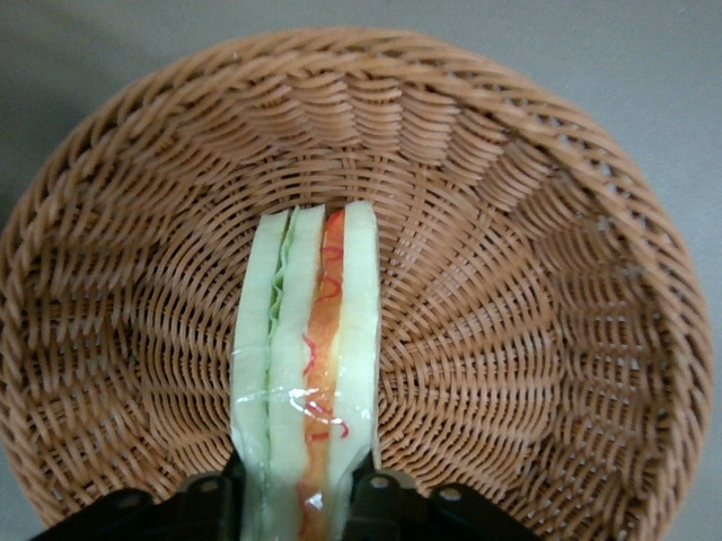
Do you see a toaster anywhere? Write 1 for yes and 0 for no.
0
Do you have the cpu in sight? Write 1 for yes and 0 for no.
0
Find the sandwich and give the pixel.
(305, 372)
What's the distance to the spot at (221, 125) from the camera position?
16.7 cm.
What is the true 3D distance from the spot at (401, 458) to the spot at (195, 83)?
19.2 cm.
